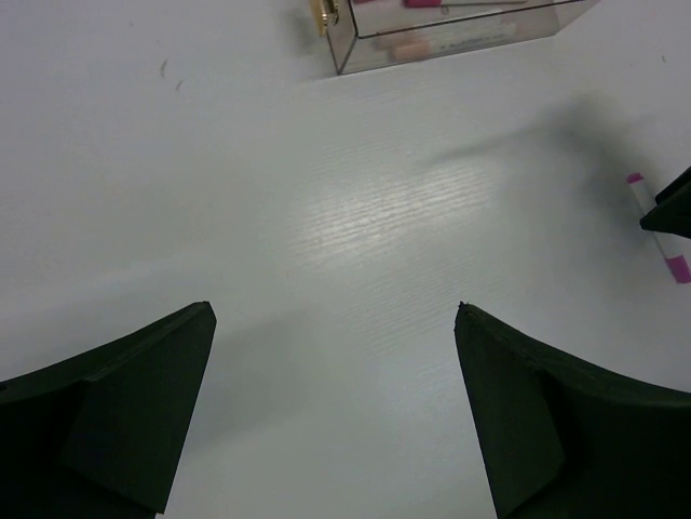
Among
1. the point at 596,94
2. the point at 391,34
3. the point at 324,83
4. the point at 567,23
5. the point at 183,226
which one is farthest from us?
the point at 596,94

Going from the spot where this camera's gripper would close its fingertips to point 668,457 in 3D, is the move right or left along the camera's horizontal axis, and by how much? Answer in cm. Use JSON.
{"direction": "right", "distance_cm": 4.8}

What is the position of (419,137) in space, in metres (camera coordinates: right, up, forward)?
(0.060, 0.105, 0.363)

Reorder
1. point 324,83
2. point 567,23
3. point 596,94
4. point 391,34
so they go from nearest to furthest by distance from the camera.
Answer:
point 391,34, point 324,83, point 567,23, point 596,94

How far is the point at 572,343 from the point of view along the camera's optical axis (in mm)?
392

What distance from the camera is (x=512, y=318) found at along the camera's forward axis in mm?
379

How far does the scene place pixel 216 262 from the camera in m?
0.325

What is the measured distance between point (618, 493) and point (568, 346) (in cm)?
36.8

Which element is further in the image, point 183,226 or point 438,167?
point 438,167

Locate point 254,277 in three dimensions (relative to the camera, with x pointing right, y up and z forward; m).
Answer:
(-0.075, -0.014, 0.331)

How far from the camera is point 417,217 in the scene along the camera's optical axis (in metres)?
0.361

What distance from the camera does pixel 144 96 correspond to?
316 millimetres

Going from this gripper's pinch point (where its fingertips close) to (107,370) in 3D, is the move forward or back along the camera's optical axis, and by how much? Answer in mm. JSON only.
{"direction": "back", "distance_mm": 63}

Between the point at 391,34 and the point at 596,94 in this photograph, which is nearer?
the point at 391,34

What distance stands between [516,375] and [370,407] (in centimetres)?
27.3

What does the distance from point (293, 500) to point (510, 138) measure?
35.9 centimetres

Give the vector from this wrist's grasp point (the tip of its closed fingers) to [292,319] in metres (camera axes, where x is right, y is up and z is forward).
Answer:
(-0.039, -0.029, 0.188)

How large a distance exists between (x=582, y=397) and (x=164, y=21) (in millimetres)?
371

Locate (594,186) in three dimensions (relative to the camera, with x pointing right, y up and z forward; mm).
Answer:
(234, 70, 401)

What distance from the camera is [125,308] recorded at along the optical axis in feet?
1.020

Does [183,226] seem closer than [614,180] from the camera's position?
Yes

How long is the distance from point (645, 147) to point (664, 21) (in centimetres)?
13.1

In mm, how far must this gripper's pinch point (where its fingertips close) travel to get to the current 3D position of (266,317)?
194

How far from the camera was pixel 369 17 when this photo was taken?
355mm

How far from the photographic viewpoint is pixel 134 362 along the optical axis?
0.096 meters

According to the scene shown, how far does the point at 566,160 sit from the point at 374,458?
12.58 inches

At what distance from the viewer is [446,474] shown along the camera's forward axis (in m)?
0.362
